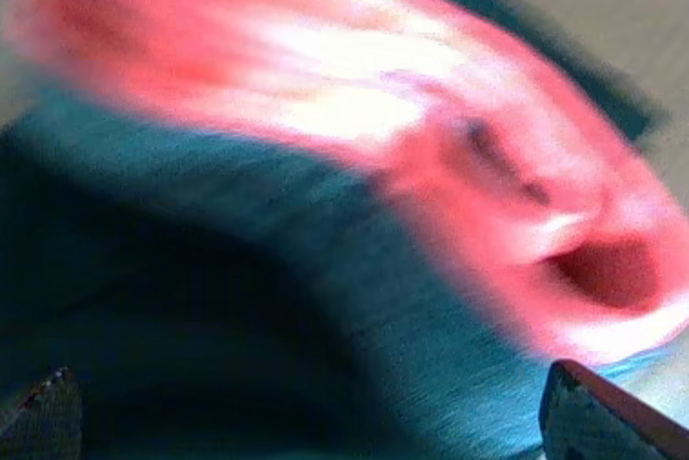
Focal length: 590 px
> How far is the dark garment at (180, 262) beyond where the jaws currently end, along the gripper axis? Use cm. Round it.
Roughly 10 centimetres.
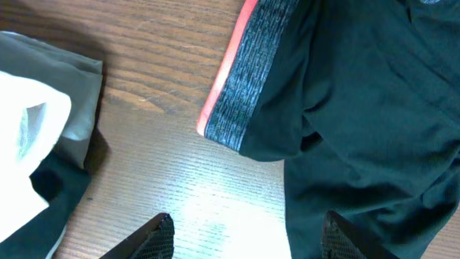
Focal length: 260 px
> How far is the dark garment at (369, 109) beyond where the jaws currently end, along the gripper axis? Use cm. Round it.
Roughly 16 centimetres.
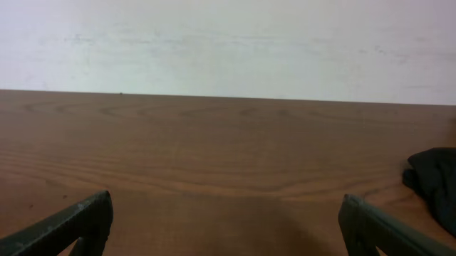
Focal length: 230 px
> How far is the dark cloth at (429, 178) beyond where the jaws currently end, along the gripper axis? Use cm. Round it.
Roughly 19 centimetres.
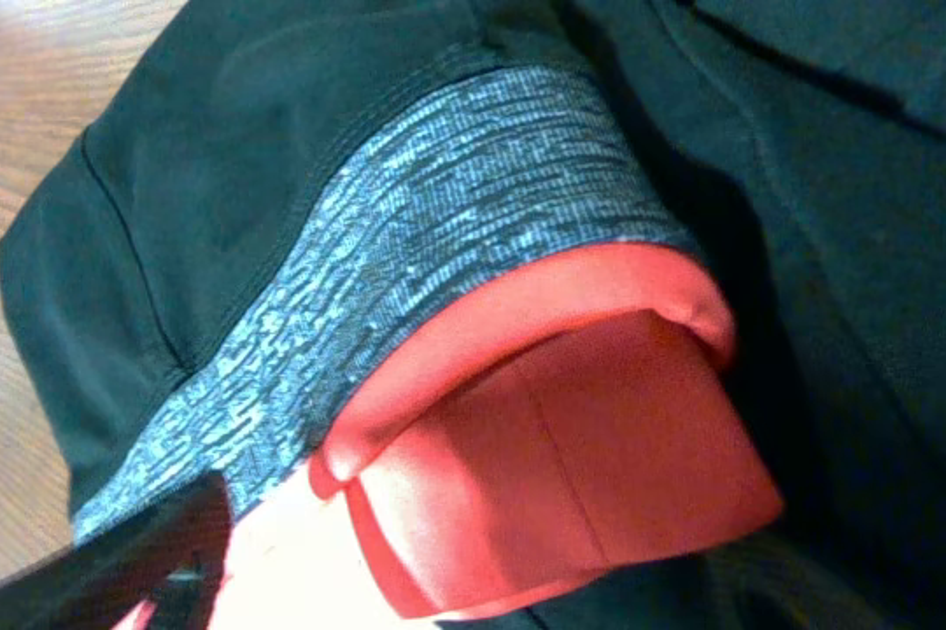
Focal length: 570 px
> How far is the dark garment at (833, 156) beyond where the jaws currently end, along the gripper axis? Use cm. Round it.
Roughly 3 centimetres.
